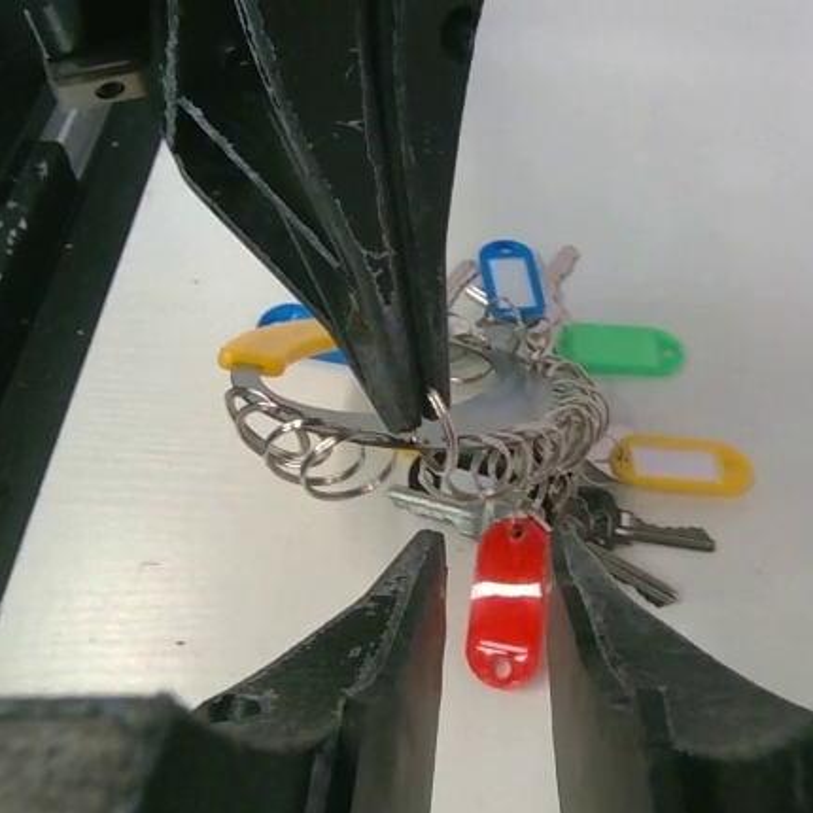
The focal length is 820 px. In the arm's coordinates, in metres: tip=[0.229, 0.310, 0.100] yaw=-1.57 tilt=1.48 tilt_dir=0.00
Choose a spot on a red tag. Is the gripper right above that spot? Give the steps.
Red tag: pixel (511, 556)
Where the gripper would land: (481, 707)
Gap right in the image ≈ 0.006 m
Gap up in the image ≈ 0.026 m
Image right, in the arm's axes = (cos(yaw), sin(yaw)) = (cos(-1.57), sin(-1.57)) = (0.001, -1.000)
Image up, in the arm's axes = (-sin(yaw), cos(yaw)) = (1.000, 0.001)
Move = gap right * image right + gap up * image up = 0.006 * (0.001, -1.000) + 0.026 * (1.000, 0.001) = (0.026, -0.006) m
New position = tip + move = (0.229, 0.310) + (0.026, -0.006) = (0.255, 0.304) m
Distance to move = sqrt(0.026^2 + (-0.006)^2) = 0.027 m
Lined up (within 0.02 m)? 0.027 >= 0.02, so no
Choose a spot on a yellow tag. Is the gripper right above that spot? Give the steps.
Yellow tag: pixel (666, 464)
Where the gripper would land: (481, 707)
Gap right in the image ≈ 0.062 m
Gap up in the image ≈ 0.083 m
Image right, in the arm's axes = (cos(yaw), sin(yaw)) = (cos(-1.57), sin(-1.57)) = (0.001, -1.000)
Image up, in the arm's axes = (-sin(yaw), cos(yaw)) = (1.000, 0.001)
Move = gap right * image right + gap up * image up = 0.062 * (0.001, -1.000) + 0.083 * (1.000, 0.001) = (0.083, -0.062) m
New position = tip + move = (0.229, 0.310) + (0.083, -0.062) = (0.312, 0.248) m
Distance to move = sqrt(0.083^2 + (-0.062)^2) = 0.104 m
Lined up (within 0.02 m)? 0.104 >= 0.02, so no
